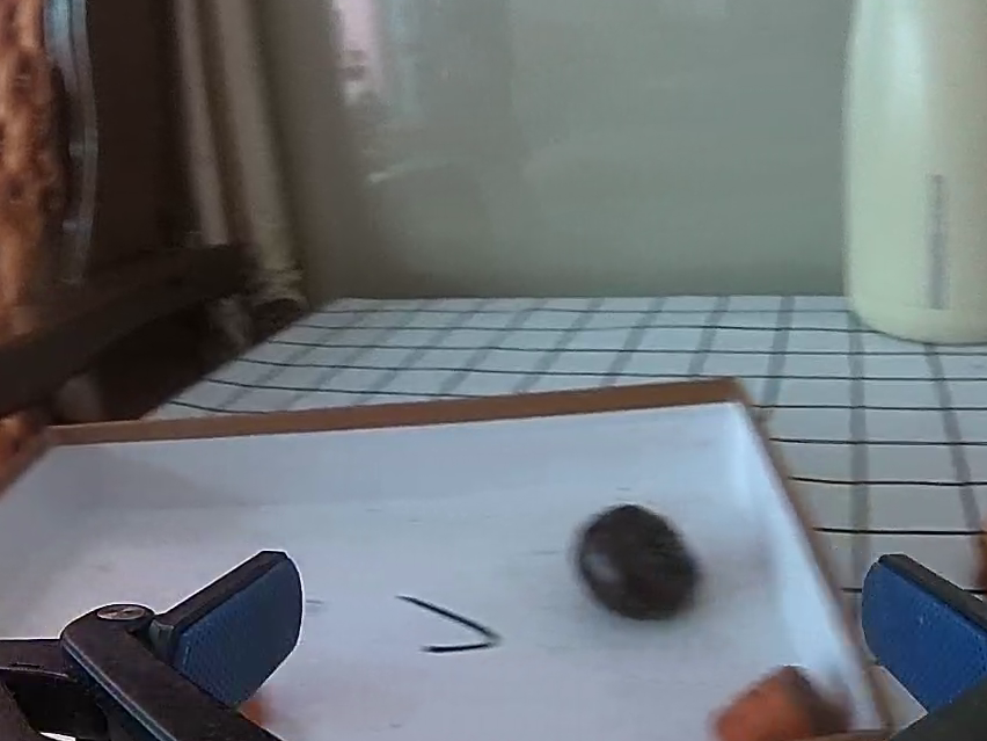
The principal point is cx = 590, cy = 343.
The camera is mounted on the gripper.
Operator: Assuming the axes x right, y down, z forward, what is the location of the cream thermos jug in cm relative to the camera?
Robot: (20.8, -12.9, 45.7)
